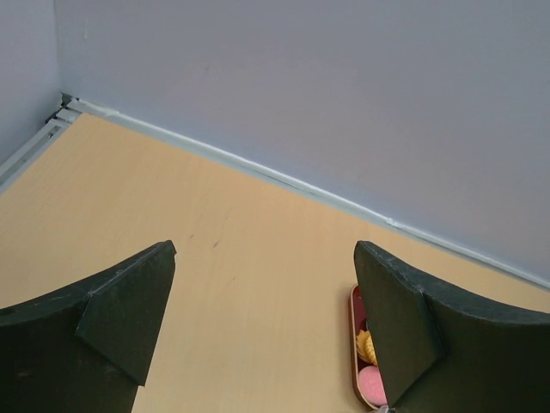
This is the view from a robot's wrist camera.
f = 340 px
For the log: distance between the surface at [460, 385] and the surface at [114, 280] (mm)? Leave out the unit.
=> 92
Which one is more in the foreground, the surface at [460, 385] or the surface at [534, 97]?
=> surface at [460, 385]
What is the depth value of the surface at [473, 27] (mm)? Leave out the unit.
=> 403
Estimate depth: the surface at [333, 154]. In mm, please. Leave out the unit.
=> 567
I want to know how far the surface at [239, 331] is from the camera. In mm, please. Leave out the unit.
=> 394
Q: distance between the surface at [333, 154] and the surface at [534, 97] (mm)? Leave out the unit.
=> 288
